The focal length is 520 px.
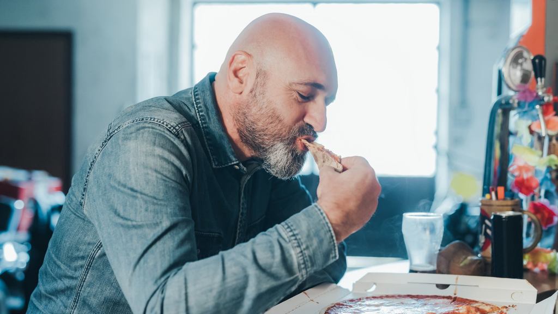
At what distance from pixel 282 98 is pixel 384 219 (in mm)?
3946

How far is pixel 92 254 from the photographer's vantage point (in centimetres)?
95

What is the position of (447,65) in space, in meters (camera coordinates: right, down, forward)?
(1.60, -0.87, 4.94)

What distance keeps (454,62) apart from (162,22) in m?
2.76

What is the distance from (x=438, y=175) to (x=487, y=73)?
105cm

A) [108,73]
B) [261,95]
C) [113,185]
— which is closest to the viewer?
[113,185]

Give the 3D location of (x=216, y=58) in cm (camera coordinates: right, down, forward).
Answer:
(-63, -99, 525)

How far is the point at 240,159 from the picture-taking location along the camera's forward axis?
119 centimetres

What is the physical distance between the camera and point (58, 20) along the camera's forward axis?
4.47 metres

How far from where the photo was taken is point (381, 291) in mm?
1013

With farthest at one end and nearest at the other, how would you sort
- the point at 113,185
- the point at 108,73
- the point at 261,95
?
1. the point at 108,73
2. the point at 261,95
3. the point at 113,185

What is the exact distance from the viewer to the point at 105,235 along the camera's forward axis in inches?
31.6

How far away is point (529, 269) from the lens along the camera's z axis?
1.25m

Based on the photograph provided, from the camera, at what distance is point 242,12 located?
517 cm

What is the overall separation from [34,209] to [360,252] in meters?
2.38

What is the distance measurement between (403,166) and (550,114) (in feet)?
12.0

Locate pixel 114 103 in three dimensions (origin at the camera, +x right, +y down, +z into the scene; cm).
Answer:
(-139, -45, 440)

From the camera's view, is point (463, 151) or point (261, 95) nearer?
point (261, 95)

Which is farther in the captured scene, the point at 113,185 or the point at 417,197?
the point at 417,197

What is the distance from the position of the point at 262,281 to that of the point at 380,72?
4466mm

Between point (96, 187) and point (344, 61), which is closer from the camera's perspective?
point (96, 187)

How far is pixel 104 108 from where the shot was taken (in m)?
4.41

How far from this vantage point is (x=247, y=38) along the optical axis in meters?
1.11
